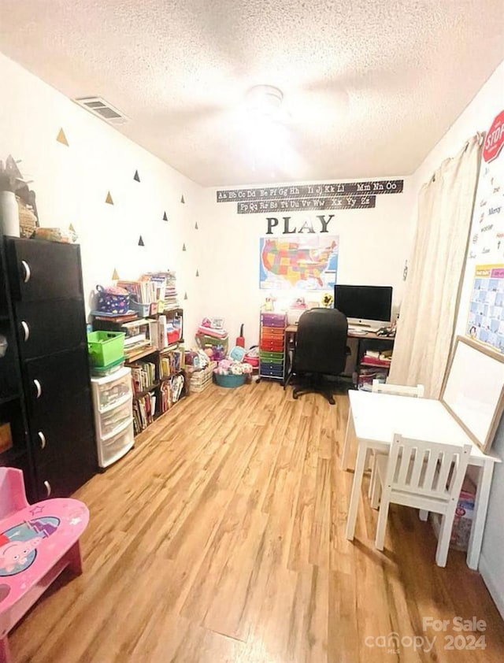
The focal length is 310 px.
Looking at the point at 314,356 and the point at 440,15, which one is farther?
the point at 314,356

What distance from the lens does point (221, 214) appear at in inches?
159

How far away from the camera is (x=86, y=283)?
2.30 m

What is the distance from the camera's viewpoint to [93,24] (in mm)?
1397

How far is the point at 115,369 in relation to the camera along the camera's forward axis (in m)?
2.21

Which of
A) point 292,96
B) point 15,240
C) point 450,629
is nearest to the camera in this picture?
point 450,629

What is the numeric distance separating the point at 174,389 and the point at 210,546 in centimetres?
181

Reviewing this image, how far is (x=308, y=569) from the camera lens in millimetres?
1441

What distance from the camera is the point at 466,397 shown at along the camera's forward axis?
166cm

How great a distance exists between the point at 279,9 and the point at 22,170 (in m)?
1.58

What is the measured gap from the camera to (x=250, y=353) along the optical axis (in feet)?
13.3

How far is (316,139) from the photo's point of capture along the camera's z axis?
255cm

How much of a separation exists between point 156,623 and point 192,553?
32cm

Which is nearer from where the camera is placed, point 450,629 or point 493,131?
point 450,629

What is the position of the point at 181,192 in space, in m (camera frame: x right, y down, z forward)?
(-0.82, -1.62, 3.57)

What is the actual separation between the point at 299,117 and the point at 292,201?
1.60 metres

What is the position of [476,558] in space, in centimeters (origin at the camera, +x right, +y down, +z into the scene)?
(106, 107, 145)

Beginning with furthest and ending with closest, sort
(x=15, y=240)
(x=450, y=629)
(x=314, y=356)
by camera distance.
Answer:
(x=314, y=356), (x=15, y=240), (x=450, y=629)

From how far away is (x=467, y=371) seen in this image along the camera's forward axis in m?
1.69

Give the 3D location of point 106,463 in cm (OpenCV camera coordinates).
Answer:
(-101, 92, 213)

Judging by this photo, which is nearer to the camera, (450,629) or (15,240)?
(450,629)

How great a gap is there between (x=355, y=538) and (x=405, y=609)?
1.21 feet

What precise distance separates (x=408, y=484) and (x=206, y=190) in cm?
390
